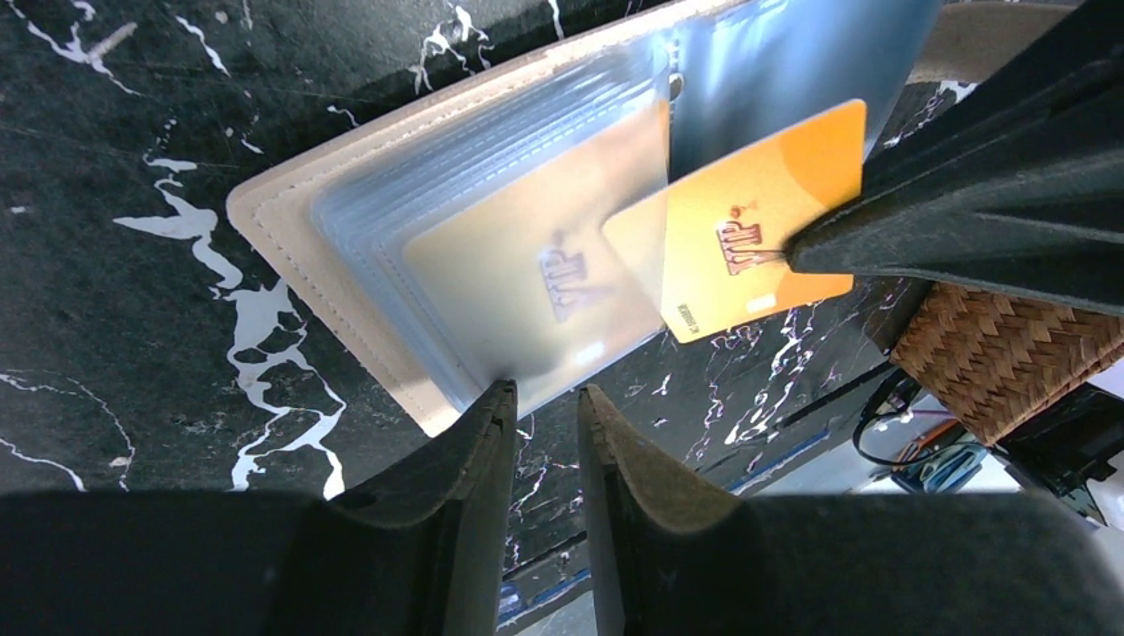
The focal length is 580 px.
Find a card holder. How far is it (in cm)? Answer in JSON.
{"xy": [443, 228], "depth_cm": 10.3}
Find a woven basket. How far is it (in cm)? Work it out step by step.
Position in the image: (1001, 351)
Edges: (895, 349), (1077, 385)
Apparent span = sqrt((1077 - 895)**2 + (385 - 349)**2) = 186 px
Real span ~ 9.8 cm
Depth = focal length * real span / apparent span = 580 * 9.8 / 186 = 30.6 cm
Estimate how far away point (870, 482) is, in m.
0.886
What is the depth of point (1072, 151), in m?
0.099
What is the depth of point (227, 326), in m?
0.112
